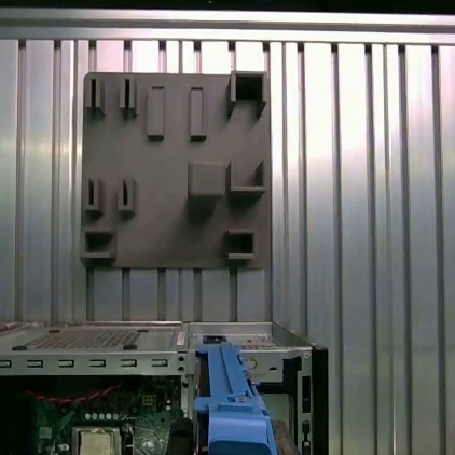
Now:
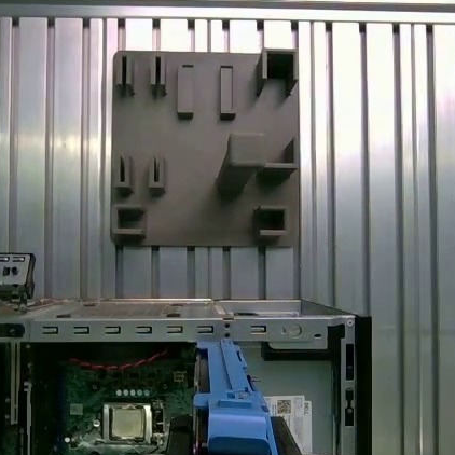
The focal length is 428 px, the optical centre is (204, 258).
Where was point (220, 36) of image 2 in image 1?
[192, 56]
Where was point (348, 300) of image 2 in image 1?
[320, 320]
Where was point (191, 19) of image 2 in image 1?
[162, 40]
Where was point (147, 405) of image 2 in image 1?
[116, 429]
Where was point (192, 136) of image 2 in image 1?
[162, 158]
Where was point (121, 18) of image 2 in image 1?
[92, 40]
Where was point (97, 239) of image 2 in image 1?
[68, 261]
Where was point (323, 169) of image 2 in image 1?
[295, 190]
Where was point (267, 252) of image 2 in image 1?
[239, 274]
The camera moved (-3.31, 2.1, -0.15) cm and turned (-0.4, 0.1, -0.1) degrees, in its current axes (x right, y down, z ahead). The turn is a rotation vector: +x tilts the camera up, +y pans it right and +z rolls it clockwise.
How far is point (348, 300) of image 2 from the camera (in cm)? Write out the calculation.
Match in image 1: (320, 320)
Lens distortion: small
Corrected for the turn = (320, 320) rotated by (0.4, -0.1, 0.1) degrees = (319, 317)
Shift in x = 319 - 348 = -29 px
Pixels from centre = 319 - 204 = 115 px
Depth = (focal length · move right - pixels from centre · move ahead) / shift = (428 · (-3.31) - 115 · (-0.15)) / (-29) = (-1416.68 - (-17.25)) / (-29) = -1399.43 / (-29) = 48.3 cm
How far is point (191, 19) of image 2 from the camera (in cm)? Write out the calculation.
Match in image 1: (162, 40)
Lens distortion: small
Corrected for the turn = (162, 40) rotated by (0.4, -0.1, 0.1) degrees = (161, 36)
Shift in x = 161 - 191 = -30 px
Pixels from centre = 161 - 204 = -43 px
Depth = (focal length · move right - pixels from centre · move ahead) / shift = (428 · (-3.31) - (-43) · (-0.15)) / (-30) = (-1416.68 - 6.45) / (-30) = -1423.13 / (-30) = 47.4 cm
